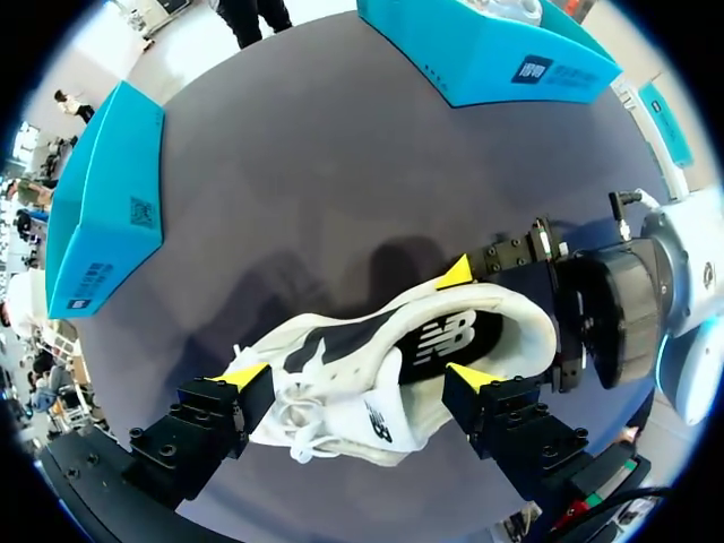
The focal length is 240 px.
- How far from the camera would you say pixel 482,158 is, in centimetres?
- Approx. 21.3 centimetres
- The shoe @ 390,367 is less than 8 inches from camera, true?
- Yes
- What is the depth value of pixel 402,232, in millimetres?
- Approx. 219 millimetres
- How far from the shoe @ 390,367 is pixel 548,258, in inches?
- Approx. 5.0 inches
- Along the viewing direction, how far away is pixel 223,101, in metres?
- Approx. 0.243 metres
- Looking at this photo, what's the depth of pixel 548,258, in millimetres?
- Approx. 126 millimetres
